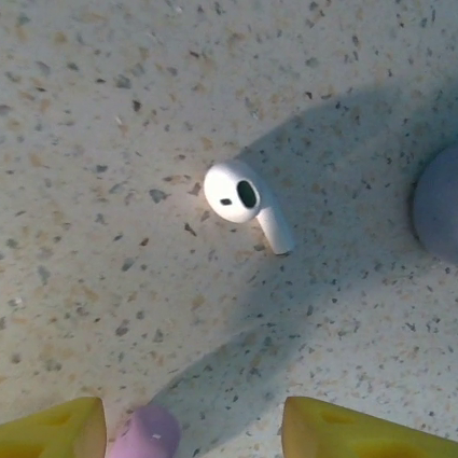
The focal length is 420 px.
Prompt: If a crop box centered on the white stemmed earbud at [243, 198] were slid until it was centered on the lavender-pink earbud at [144, 450], would it slide left or right?
A) left
B) right
Response: A

Prompt: Which way should the wrist shift in the image, right or left, to go from hovering above the lavender-pink earbud at [144, 450] to hovering above the white stemmed earbud at [243, 198]?
A) right
B) left
Response: A

